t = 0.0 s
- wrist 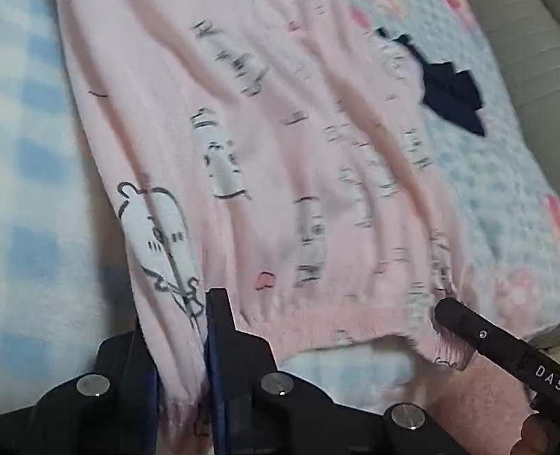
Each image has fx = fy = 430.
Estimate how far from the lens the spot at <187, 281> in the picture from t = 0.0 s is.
4.5 inches
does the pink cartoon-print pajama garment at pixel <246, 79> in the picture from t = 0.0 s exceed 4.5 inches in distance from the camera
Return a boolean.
True
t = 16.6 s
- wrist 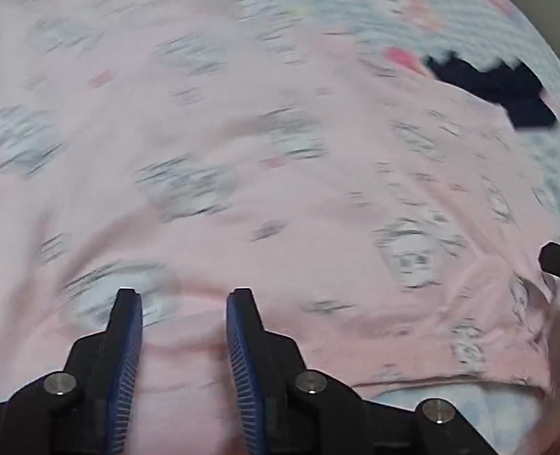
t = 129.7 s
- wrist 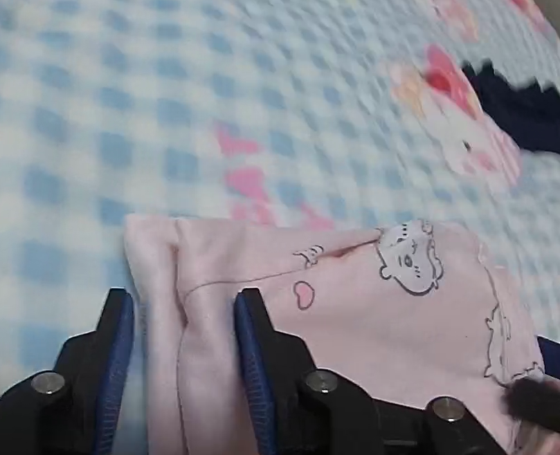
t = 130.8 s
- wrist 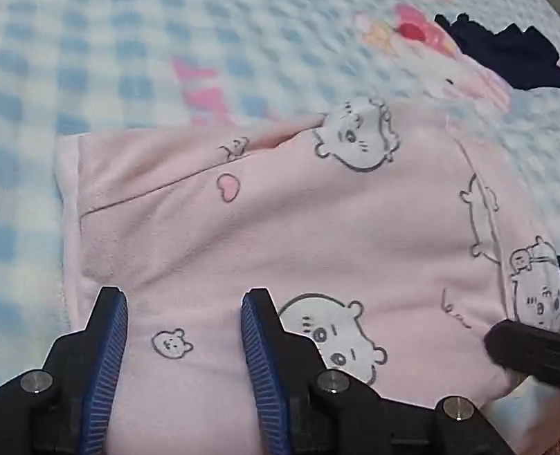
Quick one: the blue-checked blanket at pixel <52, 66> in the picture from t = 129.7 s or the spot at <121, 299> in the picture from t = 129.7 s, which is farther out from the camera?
The blue-checked blanket at pixel <52, 66> in the picture from t = 129.7 s
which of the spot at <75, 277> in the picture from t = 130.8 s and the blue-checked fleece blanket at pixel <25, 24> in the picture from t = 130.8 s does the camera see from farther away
The blue-checked fleece blanket at pixel <25, 24> in the picture from t = 130.8 s
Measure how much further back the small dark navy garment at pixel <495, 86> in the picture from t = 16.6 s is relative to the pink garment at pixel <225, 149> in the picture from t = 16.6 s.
11.8 inches
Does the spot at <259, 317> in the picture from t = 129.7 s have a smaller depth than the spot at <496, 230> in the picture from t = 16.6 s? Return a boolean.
True
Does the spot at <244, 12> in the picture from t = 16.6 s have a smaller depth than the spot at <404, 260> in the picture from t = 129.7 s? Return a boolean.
False
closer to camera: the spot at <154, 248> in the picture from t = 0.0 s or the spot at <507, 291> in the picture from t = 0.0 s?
The spot at <154, 248> in the picture from t = 0.0 s
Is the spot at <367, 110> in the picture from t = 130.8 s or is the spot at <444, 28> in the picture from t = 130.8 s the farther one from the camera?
The spot at <444, 28> in the picture from t = 130.8 s
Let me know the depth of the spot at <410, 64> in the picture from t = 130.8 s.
13.4 inches
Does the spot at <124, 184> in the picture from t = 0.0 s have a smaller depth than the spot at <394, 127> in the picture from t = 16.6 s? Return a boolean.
True
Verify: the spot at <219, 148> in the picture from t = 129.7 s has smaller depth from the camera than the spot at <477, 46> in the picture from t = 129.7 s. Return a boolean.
True
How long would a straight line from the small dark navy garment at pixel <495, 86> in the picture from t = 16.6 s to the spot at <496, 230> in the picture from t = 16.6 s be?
12.6 inches
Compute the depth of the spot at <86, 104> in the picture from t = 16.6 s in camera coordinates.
7.5 inches
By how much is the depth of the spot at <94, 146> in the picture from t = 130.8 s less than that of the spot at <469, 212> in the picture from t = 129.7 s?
6.1 inches
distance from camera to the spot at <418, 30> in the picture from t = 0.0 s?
26.2 inches
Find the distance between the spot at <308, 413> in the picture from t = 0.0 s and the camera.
3.0 inches
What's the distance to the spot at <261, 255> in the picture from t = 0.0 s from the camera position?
6.1 inches
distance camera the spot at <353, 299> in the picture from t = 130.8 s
5.4 inches
